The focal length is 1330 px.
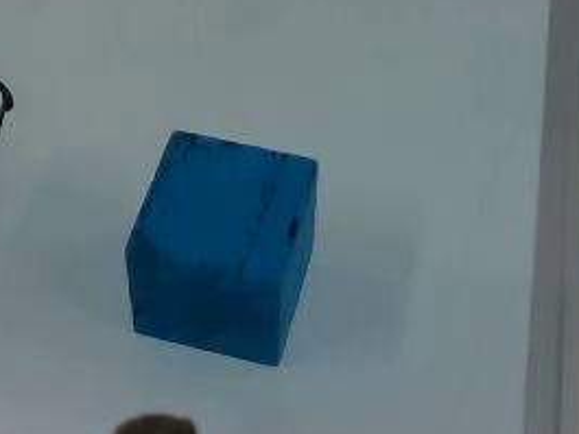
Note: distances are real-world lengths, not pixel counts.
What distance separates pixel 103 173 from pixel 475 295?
13.7 centimetres

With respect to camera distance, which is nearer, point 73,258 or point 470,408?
point 470,408

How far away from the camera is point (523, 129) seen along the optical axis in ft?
1.59

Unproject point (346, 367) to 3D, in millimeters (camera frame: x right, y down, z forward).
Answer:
(18, 48, 426)

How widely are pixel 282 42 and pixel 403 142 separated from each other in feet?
0.22

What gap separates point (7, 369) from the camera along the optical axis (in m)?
0.42

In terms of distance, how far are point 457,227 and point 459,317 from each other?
3.7cm

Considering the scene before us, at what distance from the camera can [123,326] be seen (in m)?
0.43

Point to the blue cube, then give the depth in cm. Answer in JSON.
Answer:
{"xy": [221, 249], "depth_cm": 39.2}

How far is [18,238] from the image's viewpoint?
45.4 cm

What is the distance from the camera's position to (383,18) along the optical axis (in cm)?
52.1

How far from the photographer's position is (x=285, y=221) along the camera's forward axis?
39.9cm

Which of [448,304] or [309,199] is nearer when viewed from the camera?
[309,199]

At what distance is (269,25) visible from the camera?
51.8 centimetres

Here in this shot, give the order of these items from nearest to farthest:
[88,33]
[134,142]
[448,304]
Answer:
1. [448,304]
2. [134,142]
3. [88,33]

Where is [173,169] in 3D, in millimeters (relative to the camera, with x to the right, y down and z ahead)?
(-36, -15, 411)

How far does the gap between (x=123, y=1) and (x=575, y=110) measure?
7.12 inches

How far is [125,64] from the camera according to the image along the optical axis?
0.50 meters
